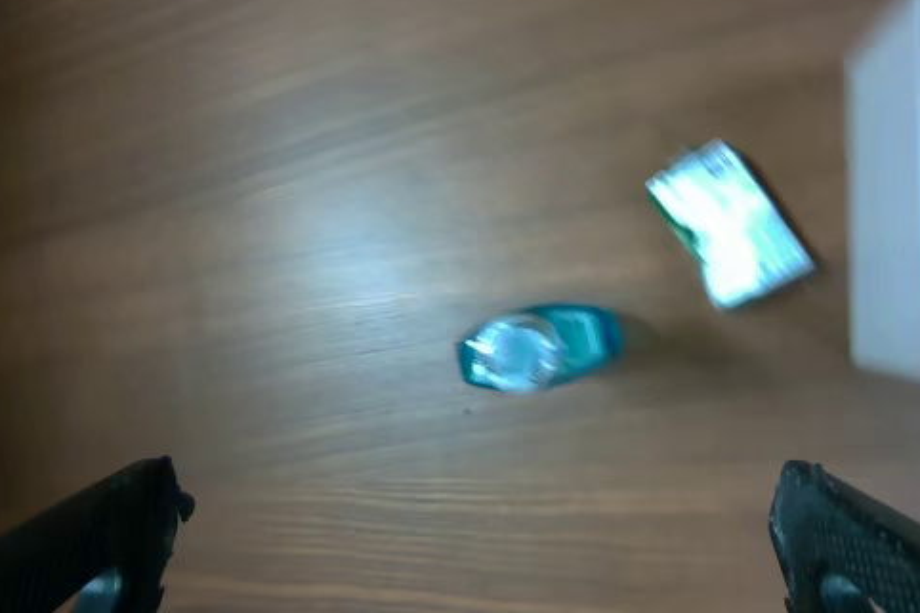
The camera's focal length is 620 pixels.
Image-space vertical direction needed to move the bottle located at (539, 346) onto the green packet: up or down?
Up
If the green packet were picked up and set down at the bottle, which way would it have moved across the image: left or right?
Left
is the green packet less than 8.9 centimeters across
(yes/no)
Yes
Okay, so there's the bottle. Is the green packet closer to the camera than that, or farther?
Farther
